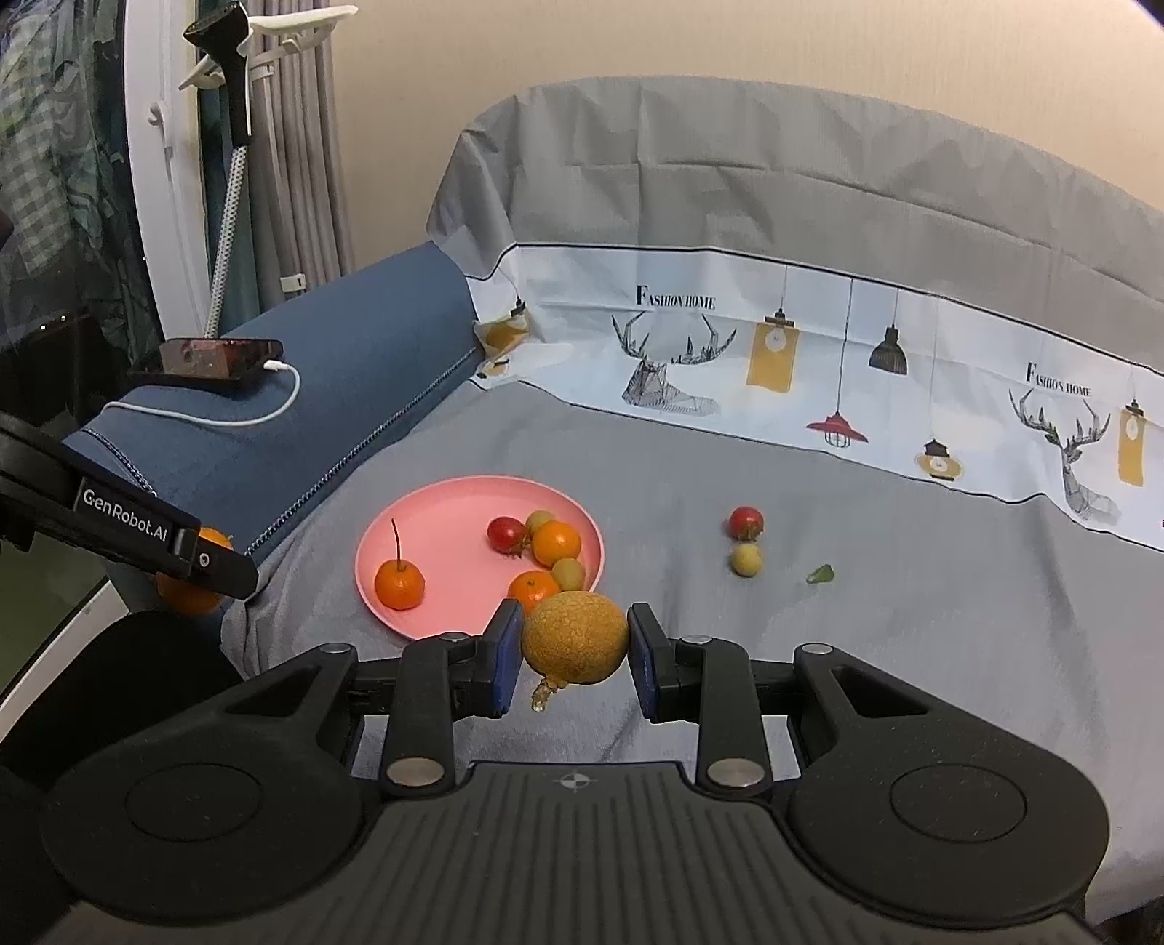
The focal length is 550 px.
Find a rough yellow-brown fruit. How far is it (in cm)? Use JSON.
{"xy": [575, 637], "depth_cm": 12.9}
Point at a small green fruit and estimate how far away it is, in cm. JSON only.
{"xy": [746, 560], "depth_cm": 42.8}
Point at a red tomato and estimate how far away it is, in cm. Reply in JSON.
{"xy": [746, 523], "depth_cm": 46.2}
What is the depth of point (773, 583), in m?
0.42
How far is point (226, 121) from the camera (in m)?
0.64
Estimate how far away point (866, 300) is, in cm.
64.0
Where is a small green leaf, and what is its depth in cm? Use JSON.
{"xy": [820, 575], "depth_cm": 42.9}
